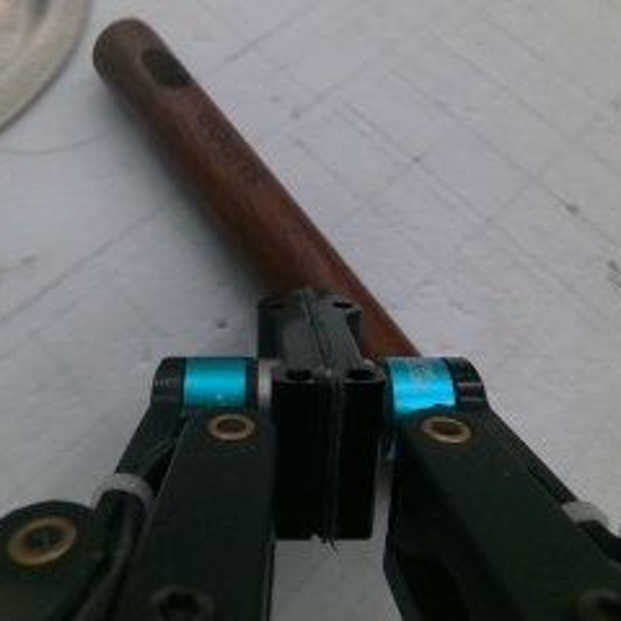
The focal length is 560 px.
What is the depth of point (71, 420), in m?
0.11
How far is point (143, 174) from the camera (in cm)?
13.8
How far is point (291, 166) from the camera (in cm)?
14.2
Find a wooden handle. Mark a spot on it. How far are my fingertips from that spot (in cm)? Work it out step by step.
Where the fingertips would meet: at (296, 347), depth ≈ 11.4 cm
Wooden handle: at (231, 156), depth ≈ 12.4 cm
Ahead = object depth - fingertip depth = 12.4 - 11.4 = 1.0 cm
Right of the fingertips ≈ -1.3 cm
Down from the fingertips ≈ -4.1 cm
Total distance = √(ahead² + right² + down²) = √(1.0² + (-1.3)² + (-4.1)²) = 4.4 cm
